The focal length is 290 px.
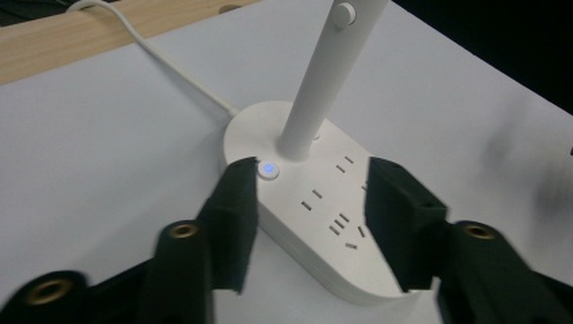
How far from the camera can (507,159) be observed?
334mm

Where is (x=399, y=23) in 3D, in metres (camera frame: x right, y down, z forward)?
(0.175, -0.216, 0.454)

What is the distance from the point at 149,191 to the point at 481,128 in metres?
0.371

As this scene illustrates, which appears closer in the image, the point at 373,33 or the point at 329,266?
the point at 329,266

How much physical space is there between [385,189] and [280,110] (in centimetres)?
16.5

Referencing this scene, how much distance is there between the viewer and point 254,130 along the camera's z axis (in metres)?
0.221

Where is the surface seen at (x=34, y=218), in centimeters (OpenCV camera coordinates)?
(-15.4, 3.4, 17.8)

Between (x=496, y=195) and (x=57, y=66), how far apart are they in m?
0.439

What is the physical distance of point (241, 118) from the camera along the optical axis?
0.225 m

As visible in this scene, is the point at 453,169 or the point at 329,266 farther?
the point at 453,169

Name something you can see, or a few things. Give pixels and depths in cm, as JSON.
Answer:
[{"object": "small round button", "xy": [269, 169], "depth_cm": 20.3}]

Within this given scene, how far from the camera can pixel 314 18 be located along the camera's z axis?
39.6 centimetres

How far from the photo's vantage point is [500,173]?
0.318m

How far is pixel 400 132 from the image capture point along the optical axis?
31.1 cm

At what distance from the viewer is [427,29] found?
1.540 feet

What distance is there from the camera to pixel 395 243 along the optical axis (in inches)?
3.23

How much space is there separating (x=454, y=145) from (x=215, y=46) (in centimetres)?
28.2

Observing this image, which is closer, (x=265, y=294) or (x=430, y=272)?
(x=430, y=272)
